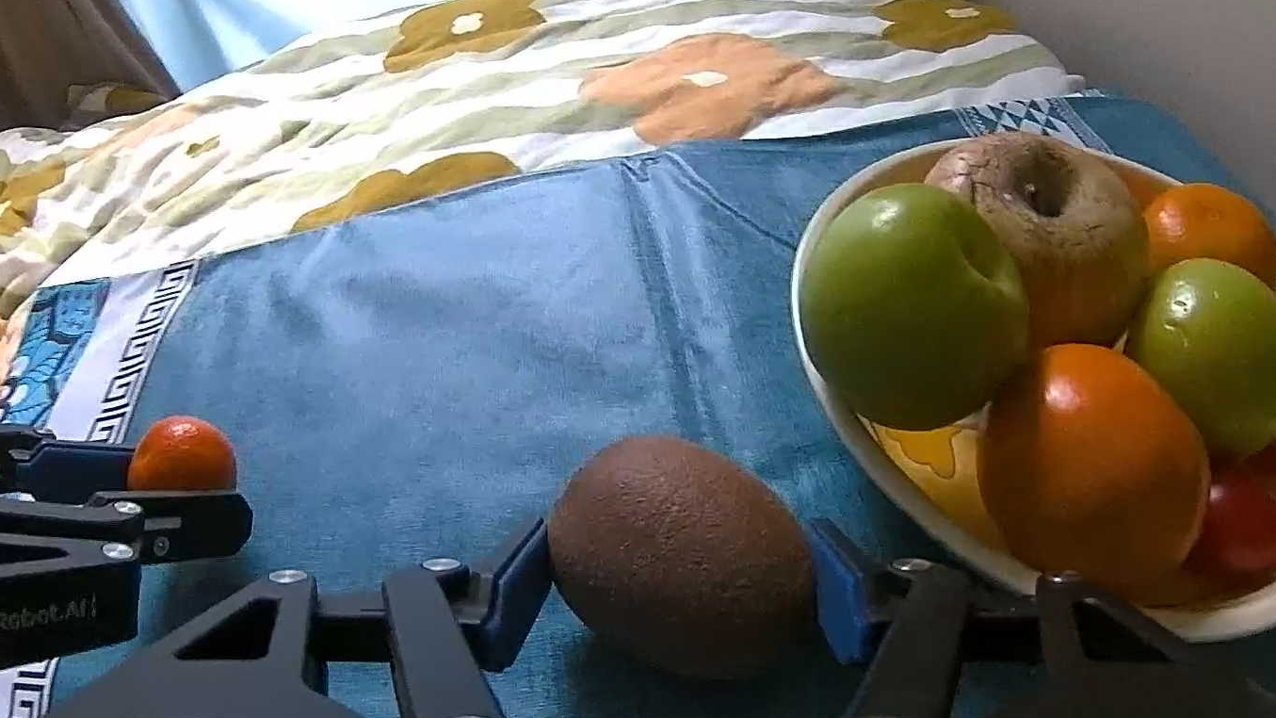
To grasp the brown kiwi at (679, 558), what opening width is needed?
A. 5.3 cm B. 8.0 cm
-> A
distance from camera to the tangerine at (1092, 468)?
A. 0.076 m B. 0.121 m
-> B
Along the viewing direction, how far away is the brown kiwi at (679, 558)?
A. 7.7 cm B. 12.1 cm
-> B
